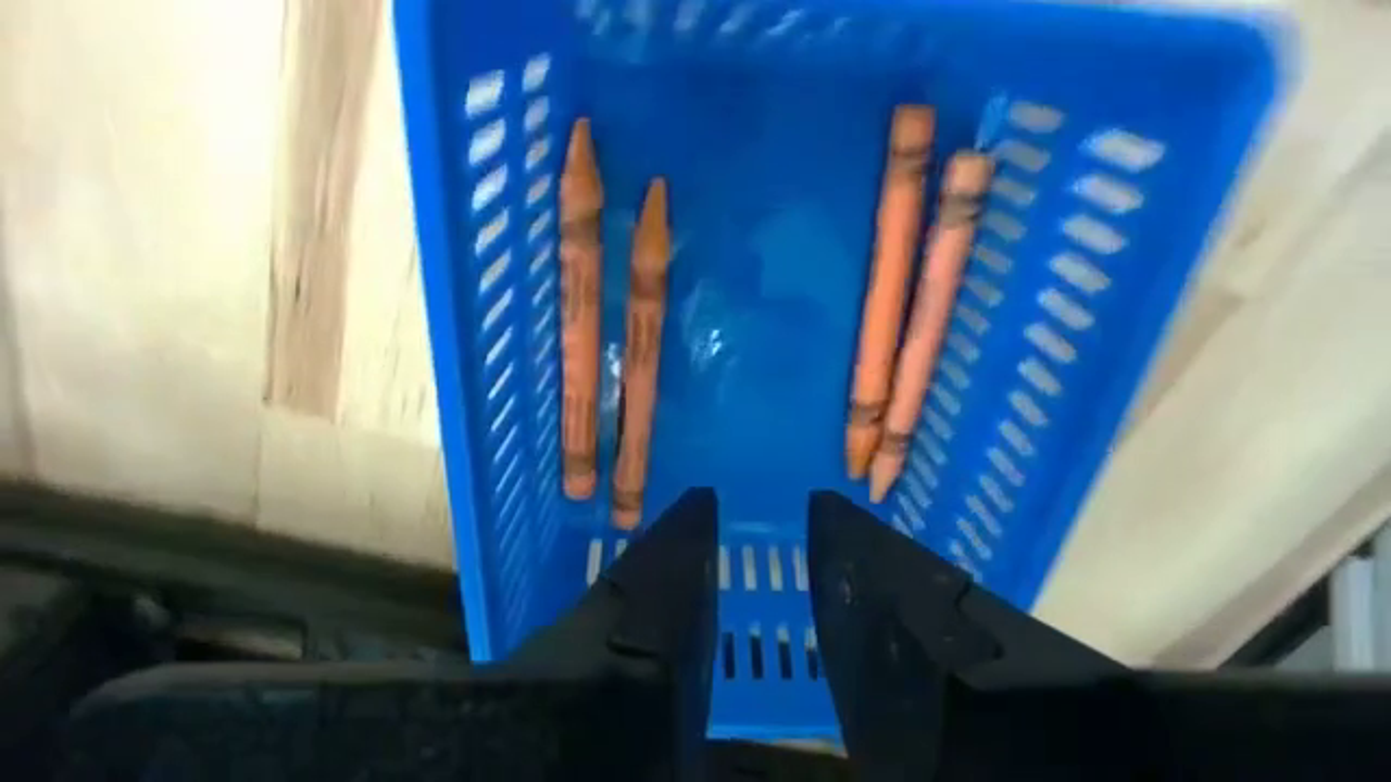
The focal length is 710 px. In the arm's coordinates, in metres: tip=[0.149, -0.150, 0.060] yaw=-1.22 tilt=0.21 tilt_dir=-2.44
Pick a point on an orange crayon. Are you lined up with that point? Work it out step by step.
Orange crayon: at (909, 137)
Going straight down, the gripper lands at: (724, 330)
Offset right in the picture ≈ 0.037 m
Offset up in the picture ≈ 0.045 m
Picture right, in the arm's axes = (cos(yaw), sin(yaw)) = (cos(-1.22), sin(-1.22)) = (0.344, -0.939)
Picture up, in the arm's axes = (-sin(yaw), cos(yaw)) = (0.939, 0.344)
Move = offset right × picture right + offset up × picture up = 0.037 × (0.344, -0.939) + 0.045 × (0.939, 0.344) = (0.055, -0.019) m
New position = tip + move = (0.149, -0.150) + (0.055, -0.019) = (0.204, -0.169) m
Length of the move = √(0.055² + (-0.019)²) = 0.058 m
Lined up (within 0.02 m)? 0.058 ≥ 0.02, so no
